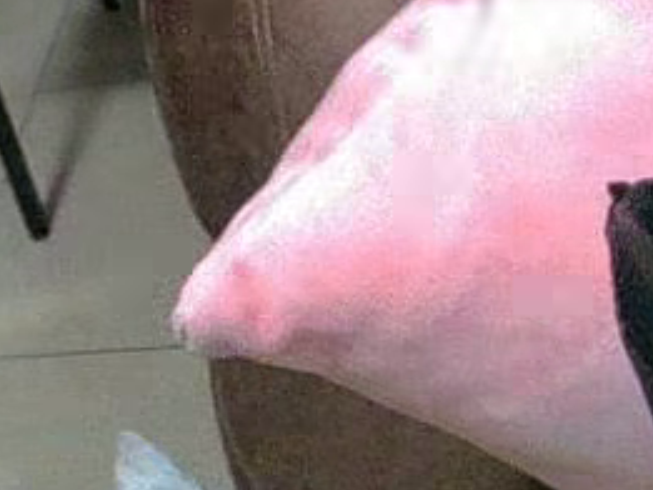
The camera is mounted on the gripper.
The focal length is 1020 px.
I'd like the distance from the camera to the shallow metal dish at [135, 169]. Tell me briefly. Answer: There isn't a shallow metal dish in this view.
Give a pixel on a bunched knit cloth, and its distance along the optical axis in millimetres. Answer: I don't see any bunched knit cloth in this image.
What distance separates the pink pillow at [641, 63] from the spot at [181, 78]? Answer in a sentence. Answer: The real-world distance between the pink pillow at [641, 63] and the spot at [181, 78] is approximately 375 mm.
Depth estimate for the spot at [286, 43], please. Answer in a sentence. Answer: The picture puts the spot at [286, 43] at a depth of 583 mm.
